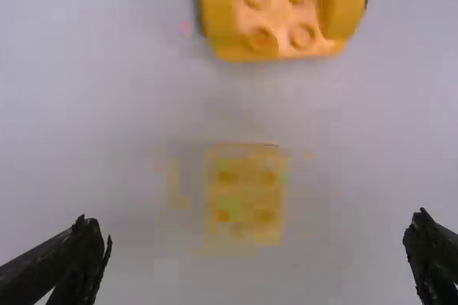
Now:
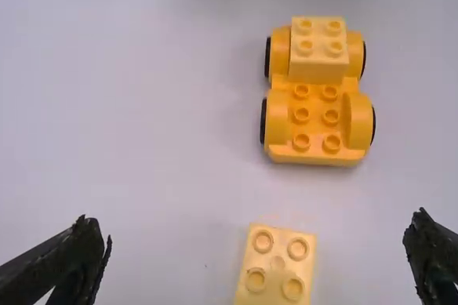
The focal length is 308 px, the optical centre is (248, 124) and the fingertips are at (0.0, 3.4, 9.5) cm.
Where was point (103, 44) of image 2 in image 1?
out of view
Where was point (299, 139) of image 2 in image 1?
[257, 38]
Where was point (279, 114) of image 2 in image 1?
out of view
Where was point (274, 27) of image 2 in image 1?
out of view
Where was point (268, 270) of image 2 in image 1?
[236, 201]
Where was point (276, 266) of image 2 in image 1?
[244, 199]
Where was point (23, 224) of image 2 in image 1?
out of view
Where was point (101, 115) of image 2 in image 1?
out of view
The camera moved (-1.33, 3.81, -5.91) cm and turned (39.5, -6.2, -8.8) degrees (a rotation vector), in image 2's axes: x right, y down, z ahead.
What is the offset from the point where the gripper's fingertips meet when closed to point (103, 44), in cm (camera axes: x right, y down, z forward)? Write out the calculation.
Same point in image 1: out of view, so can't triangulate
Depth by eye ≈ 23.3 cm
Right of the camera = (x − centre x) × depth / focal length = (103 − 248) × 23.3 / 308 = -11.0 cm
Down from the camera = (y − centre y) × depth / focal length = (44 − 124) × 23.3 / 308 = -6.1 cm
From the fingertips = (right, down, depth) − fingertips = (-11.0, -6.1, 23.3) − (0.0, 3.4, 9.5) = (-11.0, -9.5, 13.8) cm
Between the fingers? no
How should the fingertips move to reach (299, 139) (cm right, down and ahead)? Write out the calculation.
Same point in image 1: (257, 38)
Lens distortion: small
Without the rotation = (257, 38) rotated by (-39.5, 6.2, 8.8) degrees = (290, 266)
Shift in y = 266 − 139 = 127 px
Pixels from centre = 266 − 124 = 142 px
Depth = (focal length × move down − pixels from centre × move ahead) / shift = (308 × 3.81 − 142 × (-5.91)) / 127 = (1173.48 − (-839.22)) / 127 = 2012.7 / 127 = 15.8 cm
Right of the camera = (x − centre x) × depth / focal length = (299 − 248) × 15.8 / 308 = 2.6 cm
Down from the camera = (y − centre y) × depth / focal length = (139 − 124) × 15.8 / 308 = 0.8 cm
From the fingertips = (right, down, depth) − fingertips = (2.6, 0.8, 15.8) − (0.0, 3.4, 9.5) = (2.6, -2.6, 6.3) cm
Between the fingers? no
